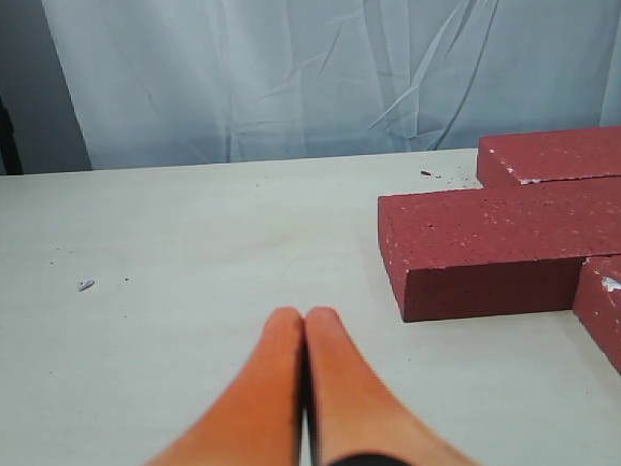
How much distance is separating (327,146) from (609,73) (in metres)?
0.387

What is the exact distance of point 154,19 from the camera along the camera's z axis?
25.58 inches

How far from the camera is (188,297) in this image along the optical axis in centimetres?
45.9

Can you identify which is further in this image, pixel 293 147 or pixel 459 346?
pixel 293 147

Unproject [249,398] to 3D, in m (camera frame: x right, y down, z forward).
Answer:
(-0.009, 0.025, 0.081)

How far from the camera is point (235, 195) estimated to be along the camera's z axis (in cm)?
62.3

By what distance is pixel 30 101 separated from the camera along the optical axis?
72.1 cm

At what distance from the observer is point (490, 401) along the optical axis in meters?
0.351

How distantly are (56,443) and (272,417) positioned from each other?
0.324 meters

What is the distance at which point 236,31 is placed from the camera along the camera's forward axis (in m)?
0.660

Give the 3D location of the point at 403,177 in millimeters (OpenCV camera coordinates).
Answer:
(113, -68, 645)

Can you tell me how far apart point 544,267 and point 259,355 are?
353 millimetres

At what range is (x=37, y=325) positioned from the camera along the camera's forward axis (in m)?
0.438

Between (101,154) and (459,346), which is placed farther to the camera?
(101,154)

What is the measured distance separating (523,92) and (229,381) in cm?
57.3

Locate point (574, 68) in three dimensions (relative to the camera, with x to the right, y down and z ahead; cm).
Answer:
(34.9, -21.9, 70.9)

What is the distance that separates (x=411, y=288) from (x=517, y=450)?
0.407 feet

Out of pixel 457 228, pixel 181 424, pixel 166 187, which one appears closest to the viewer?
pixel 181 424

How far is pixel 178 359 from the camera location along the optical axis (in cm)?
39.6

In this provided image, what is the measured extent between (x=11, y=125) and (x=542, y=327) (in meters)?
0.709

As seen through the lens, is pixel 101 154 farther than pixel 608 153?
Yes

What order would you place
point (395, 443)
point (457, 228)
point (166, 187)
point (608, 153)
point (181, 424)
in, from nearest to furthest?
1. point (395, 443)
2. point (181, 424)
3. point (457, 228)
4. point (608, 153)
5. point (166, 187)

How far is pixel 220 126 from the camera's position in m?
0.728
